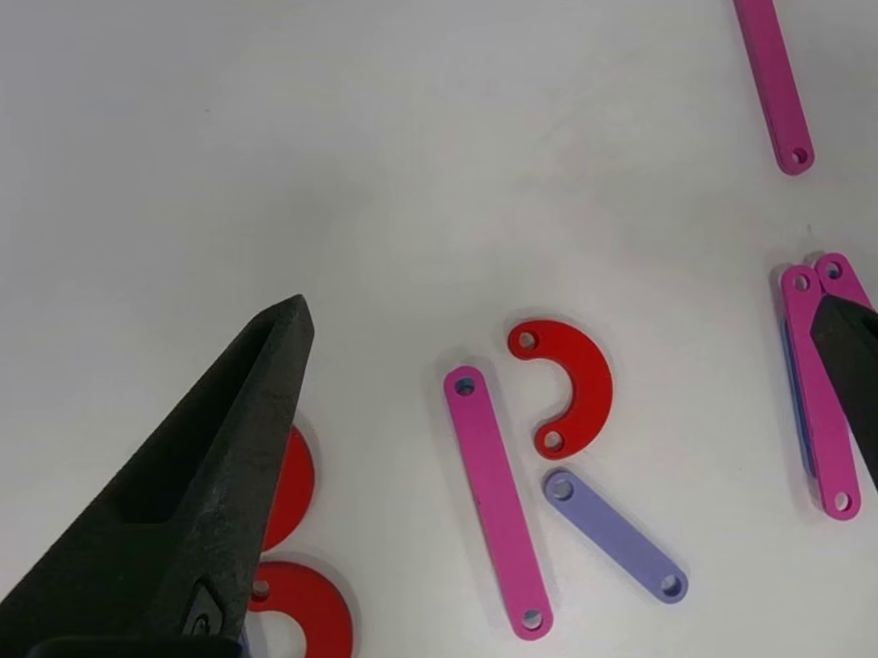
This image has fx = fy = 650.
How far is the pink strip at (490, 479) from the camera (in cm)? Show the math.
True size ~ 13.2 cm
Opposite edges: (458, 368), (536, 638)
Apparent size = sqrt((536 - 458)**2 + (638 - 368)**2) = 281 px
Depth = focal length * true size / apparent size = 650 * 13.2 / 281 = 30.5 cm
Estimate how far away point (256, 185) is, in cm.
31.5
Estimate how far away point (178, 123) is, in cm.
31.5
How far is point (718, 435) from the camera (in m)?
0.329
